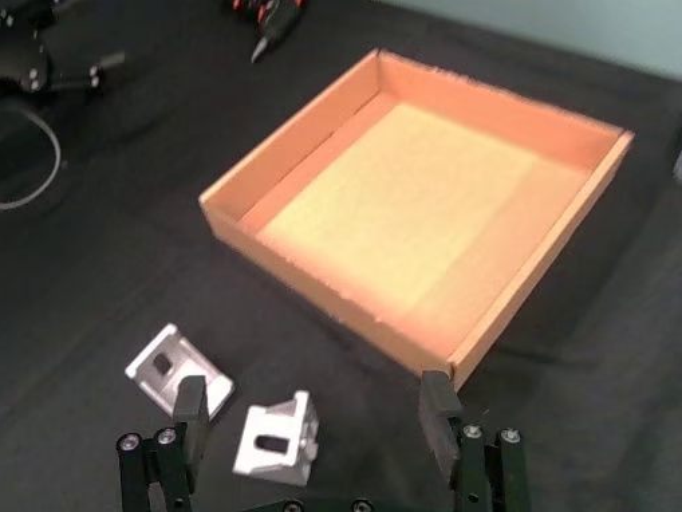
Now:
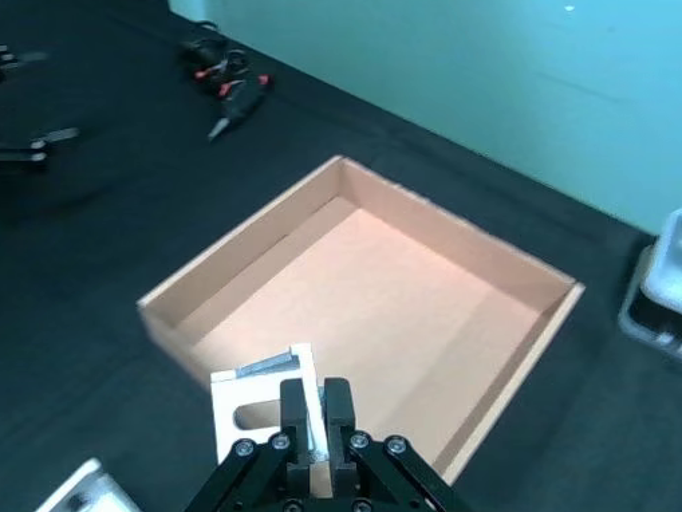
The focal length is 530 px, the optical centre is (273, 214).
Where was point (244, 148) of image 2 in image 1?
[285, 64]
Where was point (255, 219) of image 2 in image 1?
[298, 117]
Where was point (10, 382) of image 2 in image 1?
[98, 283]
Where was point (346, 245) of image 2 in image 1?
[390, 136]
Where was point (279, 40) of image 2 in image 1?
out of view
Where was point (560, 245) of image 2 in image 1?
[611, 110]
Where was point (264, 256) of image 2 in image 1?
[312, 155]
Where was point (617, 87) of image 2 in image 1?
out of view
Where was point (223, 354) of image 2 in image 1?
[284, 238]
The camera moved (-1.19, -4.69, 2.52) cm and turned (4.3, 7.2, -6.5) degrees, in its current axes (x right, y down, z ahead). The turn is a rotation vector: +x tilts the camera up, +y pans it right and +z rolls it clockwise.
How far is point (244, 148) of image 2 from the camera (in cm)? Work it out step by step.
In image 1: (285, 64)
Lens distortion: small
Without the rotation = (285, 64) rotated by (-4.3, -7.2, 6.5) degrees = (233, 104)
Parallax in y = 104 − 148 = -44 px
Pixels from centre = 104 − 214 = -110 px
Depth = (focal length × move down − pixels from centre × move ahead) ÷ parallax = (530 × (-4.69) − (-110) × 2.52) ÷ (-44) = (-2485.7 − (-277.2)) ÷ (-44) = -2208.5 ÷ (-44) = 50.2 cm
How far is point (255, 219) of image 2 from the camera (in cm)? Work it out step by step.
In image 1: (298, 117)
Lens distortion: small
Without the rotation = (298, 117) rotated by (-4.3, -7.2, 6.5) degrees = (240, 157)
Parallax in y = 157 − 219 = -62 px
Pixels from centre = 157 − 214 = -57 px
Depth = (focal length × move down − pixels from centre × move ahead) ÷ parallax = (530 × (-4.69) − (-57) × 2.52) ÷ (-62) = (-2485.7 − (-143.64)) ÷ (-62) = -2342.06 ÷ (-62) = 37.8 cm
